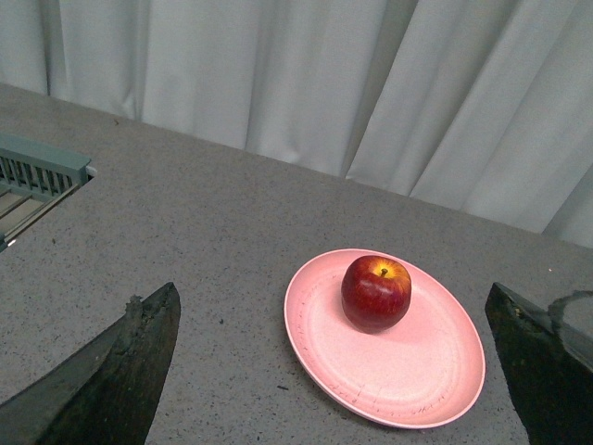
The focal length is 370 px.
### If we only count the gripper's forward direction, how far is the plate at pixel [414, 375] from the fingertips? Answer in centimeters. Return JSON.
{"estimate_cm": 17.9}

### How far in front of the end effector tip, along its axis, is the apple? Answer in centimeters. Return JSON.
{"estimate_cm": 22.2}

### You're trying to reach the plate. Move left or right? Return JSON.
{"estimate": "right"}

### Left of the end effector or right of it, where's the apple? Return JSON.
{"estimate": "right"}

